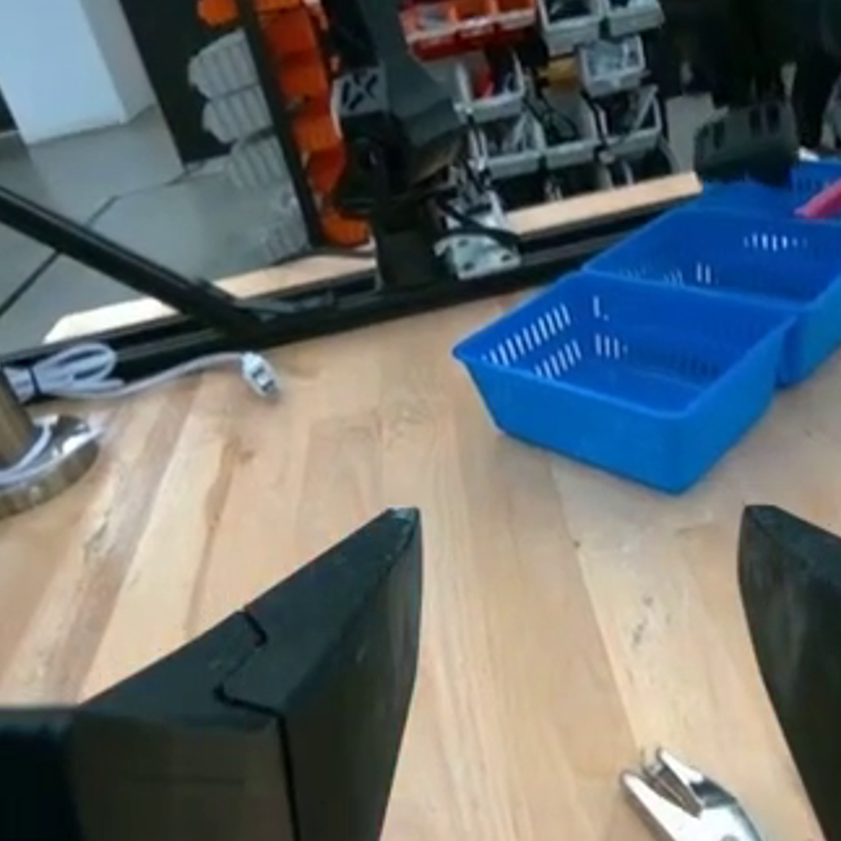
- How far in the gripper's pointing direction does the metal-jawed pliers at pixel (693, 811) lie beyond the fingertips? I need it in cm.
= 11.0
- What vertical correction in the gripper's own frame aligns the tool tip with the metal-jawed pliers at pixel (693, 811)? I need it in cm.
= 16.6 down
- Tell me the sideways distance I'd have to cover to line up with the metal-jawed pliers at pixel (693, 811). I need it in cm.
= 5.2 to the right
